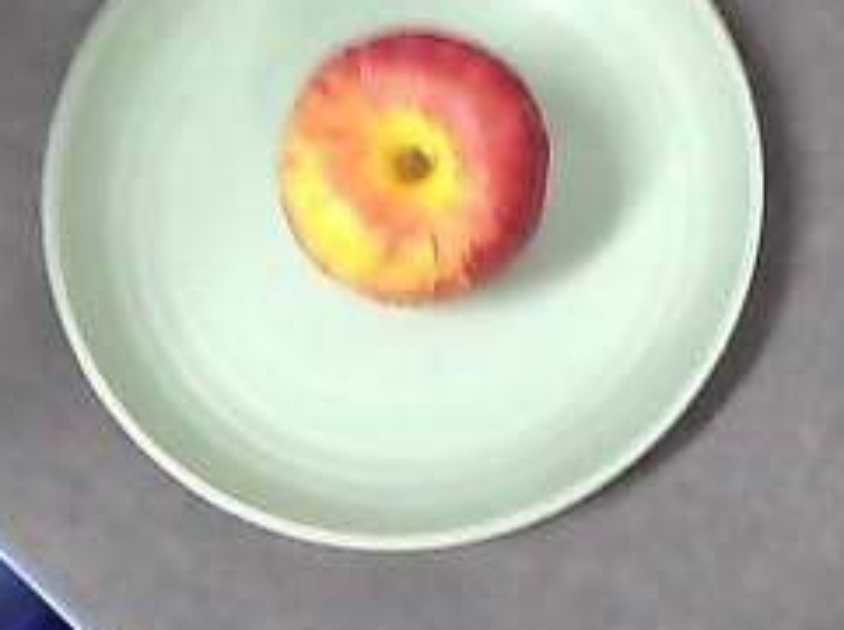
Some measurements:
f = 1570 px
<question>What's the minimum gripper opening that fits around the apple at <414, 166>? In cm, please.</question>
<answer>6.5 centimeters</answer>
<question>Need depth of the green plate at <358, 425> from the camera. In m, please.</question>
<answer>0.438 meters</answer>
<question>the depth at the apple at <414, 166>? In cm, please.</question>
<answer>39.2 centimeters</answer>
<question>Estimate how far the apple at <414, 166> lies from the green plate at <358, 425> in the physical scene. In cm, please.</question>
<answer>8.2 centimeters</answer>
